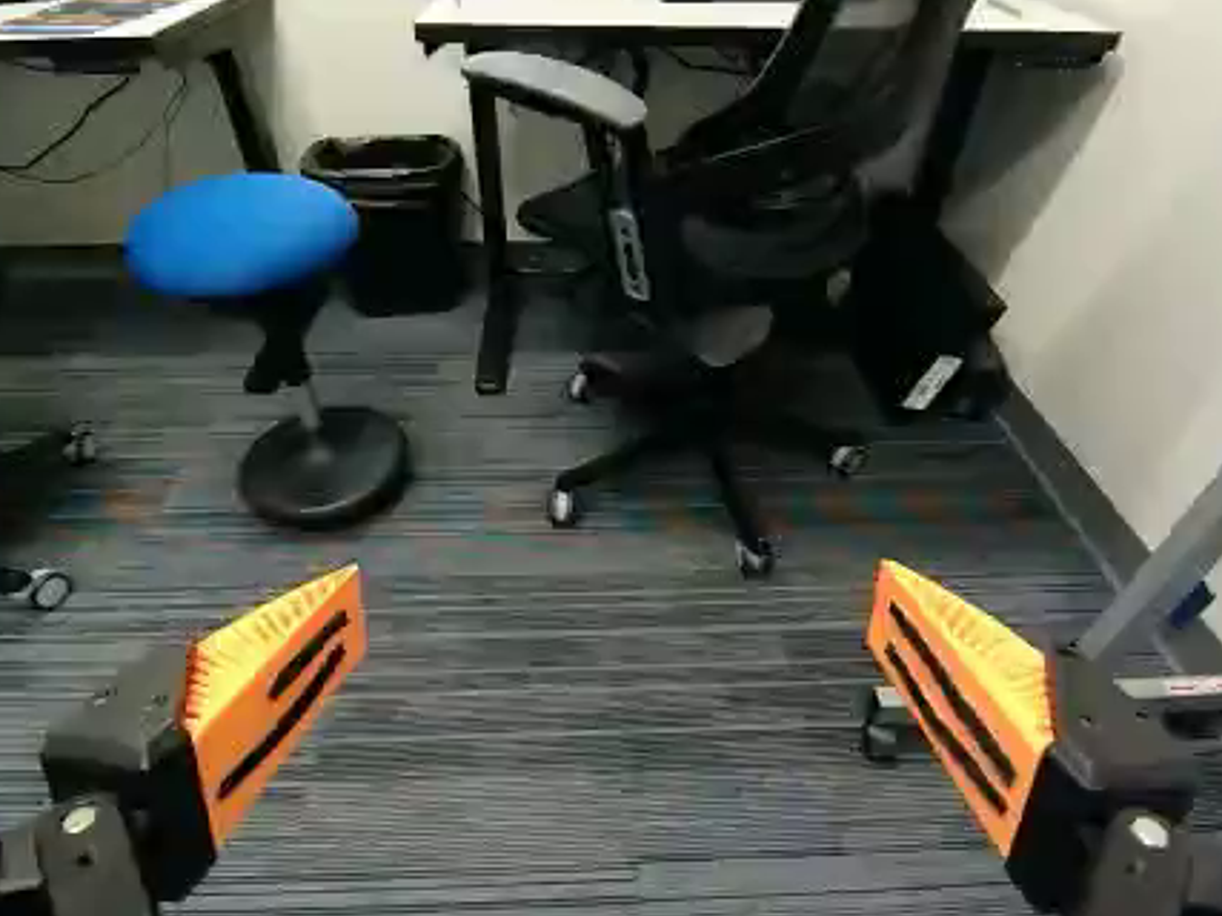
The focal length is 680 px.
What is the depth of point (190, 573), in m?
1.24
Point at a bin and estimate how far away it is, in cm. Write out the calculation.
Pixel: (407, 259)
Edge pixels: (380, 135), (392, 315)
Apparent span = √((392 − 380)² + (315 − 135)²) = 180 px
Real span ≈ 47.1 cm
Depth = focal length × real span / apparent span = 680 × 47.1 / 180 = 177.9 cm
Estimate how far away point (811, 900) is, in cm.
85.7
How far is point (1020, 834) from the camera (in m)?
0.12
